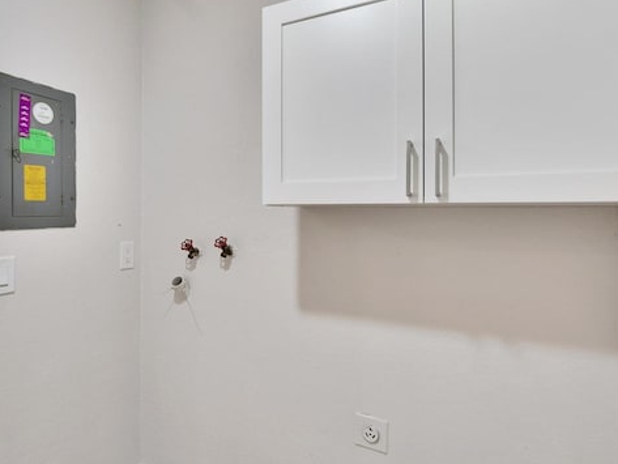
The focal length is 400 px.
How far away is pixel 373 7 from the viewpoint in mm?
1085

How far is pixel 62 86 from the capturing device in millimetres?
1444

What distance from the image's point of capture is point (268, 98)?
48.1 inches

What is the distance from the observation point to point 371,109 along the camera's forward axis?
1097 mm

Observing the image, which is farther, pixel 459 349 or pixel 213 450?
pixel 213 450

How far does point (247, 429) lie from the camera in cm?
164

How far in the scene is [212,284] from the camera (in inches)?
66.4

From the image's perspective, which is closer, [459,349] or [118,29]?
[459,349]

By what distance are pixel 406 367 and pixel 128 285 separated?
123 centimetres

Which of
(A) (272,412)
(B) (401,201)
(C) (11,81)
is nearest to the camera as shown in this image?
(B) (401,201)

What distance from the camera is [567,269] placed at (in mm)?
1212

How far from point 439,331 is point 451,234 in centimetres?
31

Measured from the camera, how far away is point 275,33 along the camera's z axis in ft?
3.95

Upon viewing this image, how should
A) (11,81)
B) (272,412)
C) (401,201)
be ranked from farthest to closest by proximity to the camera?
(272,412)
(11,81)
(401,201)

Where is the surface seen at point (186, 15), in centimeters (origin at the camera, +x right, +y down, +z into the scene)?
(-54, -95, 169)

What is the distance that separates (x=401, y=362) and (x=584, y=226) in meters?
0.67

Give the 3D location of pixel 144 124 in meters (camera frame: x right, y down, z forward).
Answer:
(-0.77, -0.50, 1.80)

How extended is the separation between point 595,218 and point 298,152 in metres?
0.83

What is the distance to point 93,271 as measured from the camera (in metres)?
1.60

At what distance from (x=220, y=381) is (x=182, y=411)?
27 cm

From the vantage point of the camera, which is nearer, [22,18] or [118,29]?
[22,18]

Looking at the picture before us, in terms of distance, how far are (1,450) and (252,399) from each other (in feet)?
2.90

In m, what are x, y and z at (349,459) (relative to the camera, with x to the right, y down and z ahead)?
(0.14, 0.81, 1.48)
